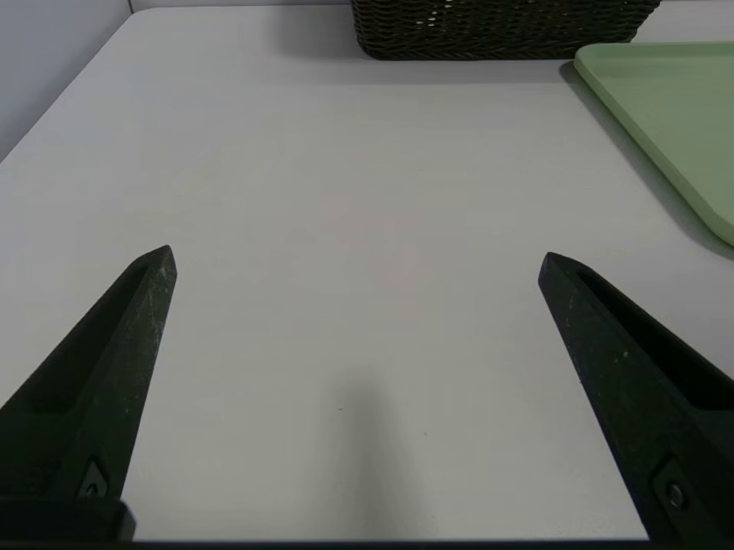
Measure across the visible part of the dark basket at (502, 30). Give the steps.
Actual size ≈ 23.8 cm
Opposite edges: (355, 30), (637, 30)
Size in pixels = 637 - 355 = 282 px
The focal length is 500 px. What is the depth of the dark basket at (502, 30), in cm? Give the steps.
Distance = focal length × actual size / size in pixels = 500 × 23.8 / 282 = 42.2 cm
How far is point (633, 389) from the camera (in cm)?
8.7
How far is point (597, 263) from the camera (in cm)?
25.0
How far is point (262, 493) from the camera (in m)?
0.174
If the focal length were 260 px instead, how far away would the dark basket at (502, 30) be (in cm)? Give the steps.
Distance = focal length × actual size / size in pixels = 260 × 23.8 / 282 = 21.9 cm
